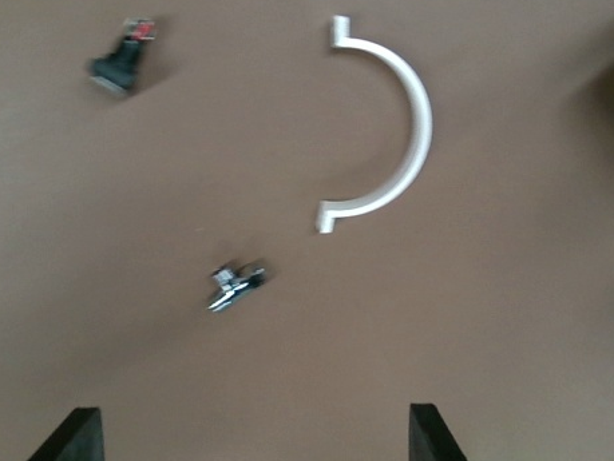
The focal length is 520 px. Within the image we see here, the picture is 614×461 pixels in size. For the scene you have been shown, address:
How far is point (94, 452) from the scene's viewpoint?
146mm

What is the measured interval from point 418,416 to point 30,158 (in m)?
0.43

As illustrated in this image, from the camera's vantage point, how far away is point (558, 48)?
48.4cm

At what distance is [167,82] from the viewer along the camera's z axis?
0.45 metres

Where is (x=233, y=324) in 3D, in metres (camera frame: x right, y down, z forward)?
(-0.076, 0.096, 0.531)

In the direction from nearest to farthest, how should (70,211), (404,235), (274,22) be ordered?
(274,22) < (70,211) < (404,235)

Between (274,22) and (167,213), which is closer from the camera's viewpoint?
(274,22)

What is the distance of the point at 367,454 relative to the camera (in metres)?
0.60

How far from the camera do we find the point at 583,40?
0.48m

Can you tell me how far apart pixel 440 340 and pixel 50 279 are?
0.41 meters

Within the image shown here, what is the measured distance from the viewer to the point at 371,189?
1.652 ft

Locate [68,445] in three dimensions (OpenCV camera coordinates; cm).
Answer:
(-5.9, 5.3, 12.7)

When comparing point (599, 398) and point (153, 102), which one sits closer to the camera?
point (153, 102)

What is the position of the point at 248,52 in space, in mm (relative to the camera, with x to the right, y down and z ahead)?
(-52, -156, 451)

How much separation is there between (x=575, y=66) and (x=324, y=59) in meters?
0.24

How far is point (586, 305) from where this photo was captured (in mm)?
575

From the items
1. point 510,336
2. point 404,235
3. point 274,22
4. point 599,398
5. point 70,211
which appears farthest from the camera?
point 599,398

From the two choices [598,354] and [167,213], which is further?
[598,354]

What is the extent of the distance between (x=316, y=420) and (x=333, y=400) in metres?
0.03

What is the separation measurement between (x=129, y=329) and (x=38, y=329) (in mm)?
89

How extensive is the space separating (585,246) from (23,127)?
564 mm

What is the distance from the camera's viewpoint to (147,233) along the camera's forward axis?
49.0 centimetres

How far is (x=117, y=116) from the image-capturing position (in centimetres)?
45.3
